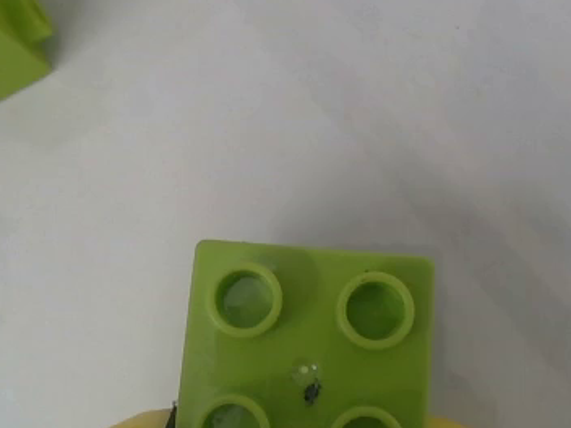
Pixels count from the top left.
| the spot at pixel (234,385) distance from the spot at pixel (529,422) (centimetres) | 5.3 |
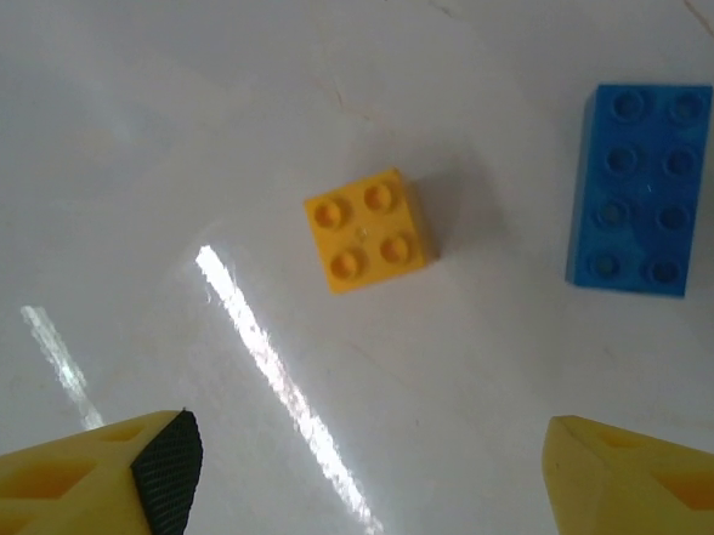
| the spot at pixel (296,400) distance from the spot at pixel (543,81) (centimetres) | 15.3 |
